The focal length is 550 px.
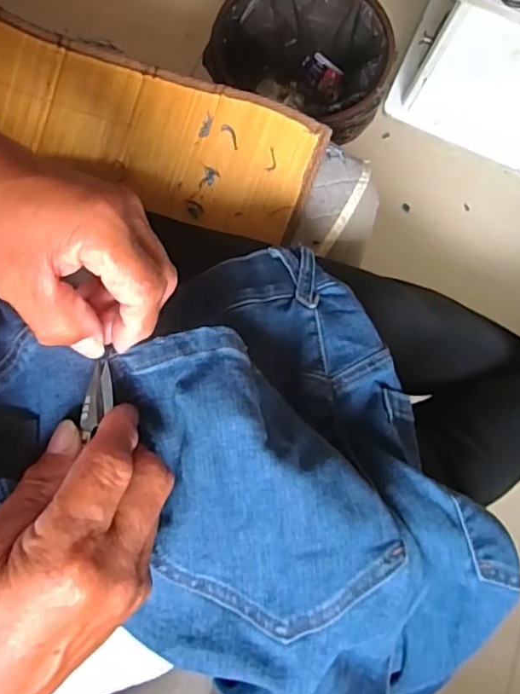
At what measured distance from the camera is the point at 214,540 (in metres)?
0.341

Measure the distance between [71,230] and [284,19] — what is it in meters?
0.668

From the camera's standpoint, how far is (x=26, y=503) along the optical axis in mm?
285

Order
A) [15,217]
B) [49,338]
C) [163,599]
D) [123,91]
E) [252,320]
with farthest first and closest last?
[123,91], [252,320], [163,599], [49,338], [15,217]

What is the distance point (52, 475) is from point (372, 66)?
62.9 centimetres

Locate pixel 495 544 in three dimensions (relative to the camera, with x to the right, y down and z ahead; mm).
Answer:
(156, 121, 399)

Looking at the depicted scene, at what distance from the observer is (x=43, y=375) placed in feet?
1.029

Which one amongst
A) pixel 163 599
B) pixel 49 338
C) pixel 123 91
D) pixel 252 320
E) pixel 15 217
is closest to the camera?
pixel 15 217

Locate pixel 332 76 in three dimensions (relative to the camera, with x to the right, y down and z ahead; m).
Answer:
(0.122, -0.456, 0.839)

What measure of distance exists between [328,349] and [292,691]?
7.79 inches

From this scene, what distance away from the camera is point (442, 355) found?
0.579 meters

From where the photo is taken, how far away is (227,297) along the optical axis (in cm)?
42.1

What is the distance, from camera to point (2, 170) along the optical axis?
0.261 meters

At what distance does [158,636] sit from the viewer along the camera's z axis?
1.163 ft

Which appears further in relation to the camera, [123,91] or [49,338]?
[123,91]

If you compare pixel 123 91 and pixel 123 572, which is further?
pixel 123 91

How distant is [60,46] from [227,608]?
0.463 m

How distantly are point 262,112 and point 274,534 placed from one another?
368 millimetres

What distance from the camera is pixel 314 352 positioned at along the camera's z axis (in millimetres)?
418

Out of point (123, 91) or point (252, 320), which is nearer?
point (252, 320)

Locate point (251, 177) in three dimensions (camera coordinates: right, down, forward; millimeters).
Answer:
(-8, -174, 525)

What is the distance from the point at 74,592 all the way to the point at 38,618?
1.7cm

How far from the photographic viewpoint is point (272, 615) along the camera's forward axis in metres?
0.348
